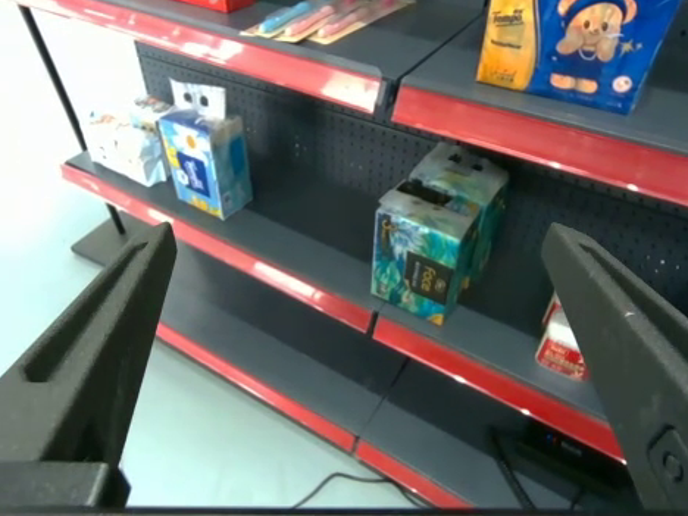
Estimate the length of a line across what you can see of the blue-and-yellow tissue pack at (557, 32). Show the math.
Real span: about 15.2 cm
Edge pixels: (488, 20), (656, 50)
Apparent span = sqrt((656 - 488)^2 + (50 - 20)^2) = 171 px
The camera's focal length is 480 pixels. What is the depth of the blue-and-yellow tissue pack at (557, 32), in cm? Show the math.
Depth = focal length * real span / apparent span = 480 * 15.2 / 171 = 42.7 cm
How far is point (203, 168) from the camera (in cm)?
89.1
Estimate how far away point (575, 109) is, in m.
0.48
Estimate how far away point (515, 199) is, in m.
0.82
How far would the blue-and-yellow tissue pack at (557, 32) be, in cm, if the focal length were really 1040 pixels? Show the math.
Depth = focal length * real span / apparent span = 1040 * 15.2 / 171 = 92.4 cm
